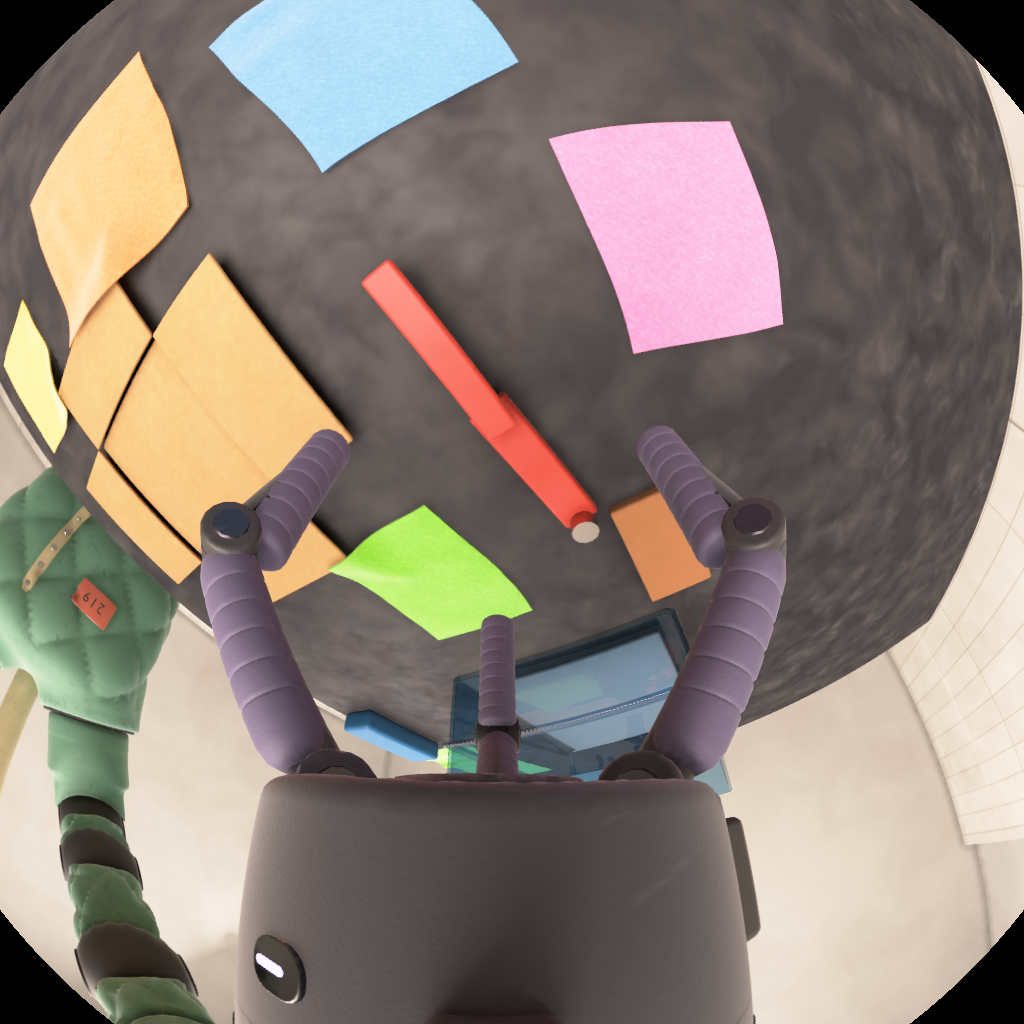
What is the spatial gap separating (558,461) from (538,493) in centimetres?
2.2

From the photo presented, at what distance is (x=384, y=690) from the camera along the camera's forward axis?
38.2 centimetres

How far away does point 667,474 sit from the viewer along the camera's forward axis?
92 mm

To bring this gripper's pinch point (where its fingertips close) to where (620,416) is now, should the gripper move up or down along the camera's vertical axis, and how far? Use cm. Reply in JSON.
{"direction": "up", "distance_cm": 5.2}

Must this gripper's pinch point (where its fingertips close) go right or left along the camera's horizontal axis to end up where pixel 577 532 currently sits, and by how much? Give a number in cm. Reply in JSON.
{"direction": "right", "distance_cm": 4.3}

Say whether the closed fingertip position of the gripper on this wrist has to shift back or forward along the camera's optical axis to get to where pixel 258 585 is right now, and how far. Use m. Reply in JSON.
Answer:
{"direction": "back", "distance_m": 0.067}

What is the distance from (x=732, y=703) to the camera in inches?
1.97

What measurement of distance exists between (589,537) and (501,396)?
3.75 inches

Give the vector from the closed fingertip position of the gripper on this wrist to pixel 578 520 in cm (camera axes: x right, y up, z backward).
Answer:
(4.3, -0.3, -8.8)

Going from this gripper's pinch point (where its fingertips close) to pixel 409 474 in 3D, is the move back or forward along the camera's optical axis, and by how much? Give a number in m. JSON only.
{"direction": "forward", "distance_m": 0.085}

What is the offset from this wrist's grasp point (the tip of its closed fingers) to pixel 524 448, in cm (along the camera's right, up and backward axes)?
(1.2, 3.4, -6.8)

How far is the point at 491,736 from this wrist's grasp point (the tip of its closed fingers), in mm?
77

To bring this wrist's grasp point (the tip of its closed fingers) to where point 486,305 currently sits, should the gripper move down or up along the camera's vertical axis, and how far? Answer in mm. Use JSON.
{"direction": "up", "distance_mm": 95}

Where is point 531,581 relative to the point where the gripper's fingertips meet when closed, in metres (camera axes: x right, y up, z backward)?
(0.020, -0.047, -0.141)

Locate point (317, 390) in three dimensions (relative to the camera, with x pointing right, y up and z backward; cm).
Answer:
(-10.2, 6.4, -18.1)

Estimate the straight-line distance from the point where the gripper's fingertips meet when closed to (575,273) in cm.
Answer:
11.5

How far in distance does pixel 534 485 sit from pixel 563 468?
18 millimetres

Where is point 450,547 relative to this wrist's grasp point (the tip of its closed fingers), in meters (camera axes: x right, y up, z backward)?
(-0.033, -0.021, -0.118)

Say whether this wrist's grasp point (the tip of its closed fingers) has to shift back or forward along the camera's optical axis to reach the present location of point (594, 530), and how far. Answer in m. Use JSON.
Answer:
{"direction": "forward", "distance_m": 0.089}

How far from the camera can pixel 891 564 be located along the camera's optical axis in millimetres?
289
